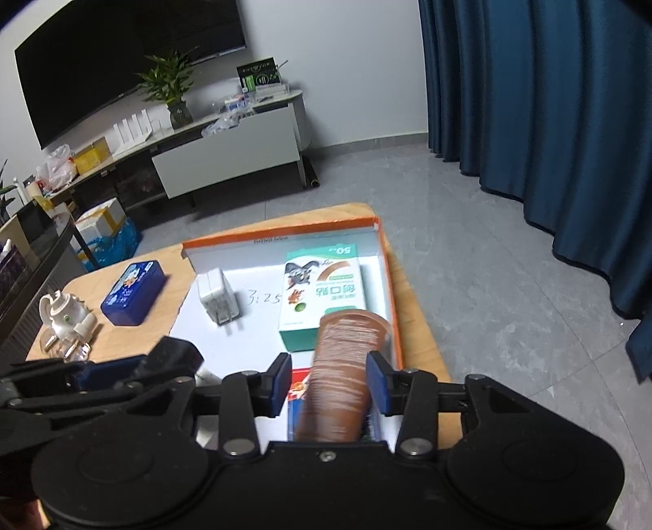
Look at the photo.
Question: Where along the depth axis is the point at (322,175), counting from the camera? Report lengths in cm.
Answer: about 143 cm

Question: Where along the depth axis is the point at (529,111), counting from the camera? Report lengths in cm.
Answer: about 76 cm

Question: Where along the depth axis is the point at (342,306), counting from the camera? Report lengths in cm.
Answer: about 23 cm

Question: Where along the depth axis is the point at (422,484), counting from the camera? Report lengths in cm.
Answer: about 4 cm

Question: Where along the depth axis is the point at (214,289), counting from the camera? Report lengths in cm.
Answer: about 26 cm

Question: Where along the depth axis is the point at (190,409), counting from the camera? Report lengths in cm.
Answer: about 7 cm

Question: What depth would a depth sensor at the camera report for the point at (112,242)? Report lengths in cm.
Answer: about 107 cm

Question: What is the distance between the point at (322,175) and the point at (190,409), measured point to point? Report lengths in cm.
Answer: about 147 cm

